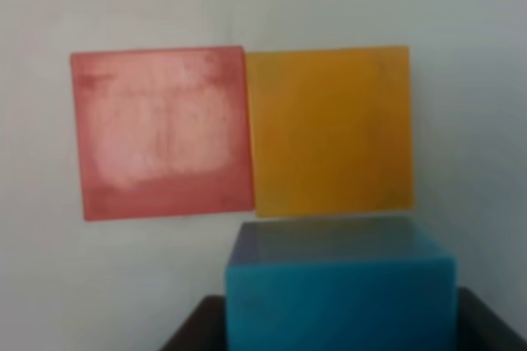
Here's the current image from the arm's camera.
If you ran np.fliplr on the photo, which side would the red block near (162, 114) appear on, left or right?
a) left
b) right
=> b) right
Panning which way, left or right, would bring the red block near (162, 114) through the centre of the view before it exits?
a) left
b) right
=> a) left
